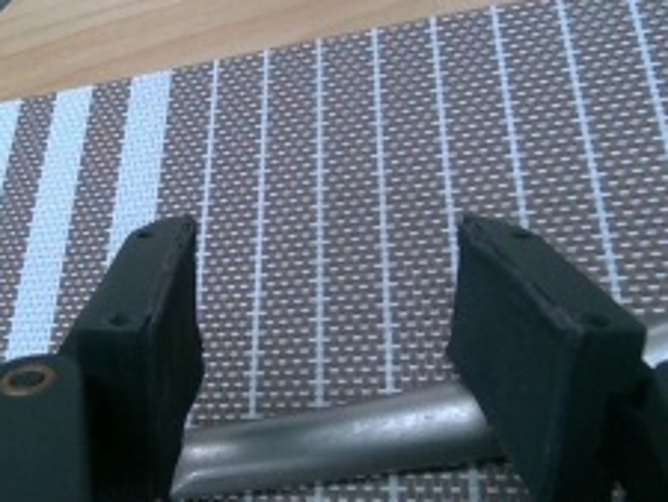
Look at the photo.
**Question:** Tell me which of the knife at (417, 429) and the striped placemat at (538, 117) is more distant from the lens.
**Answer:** The striped placemat

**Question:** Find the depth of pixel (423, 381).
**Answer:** 4.5 inches

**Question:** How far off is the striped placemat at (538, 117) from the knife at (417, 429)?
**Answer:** 2.5 inches

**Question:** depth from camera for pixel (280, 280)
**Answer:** 5.1 inches

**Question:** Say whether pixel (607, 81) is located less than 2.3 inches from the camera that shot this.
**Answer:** No

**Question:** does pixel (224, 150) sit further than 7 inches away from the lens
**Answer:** No

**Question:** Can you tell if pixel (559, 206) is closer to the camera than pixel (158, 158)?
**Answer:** Yes

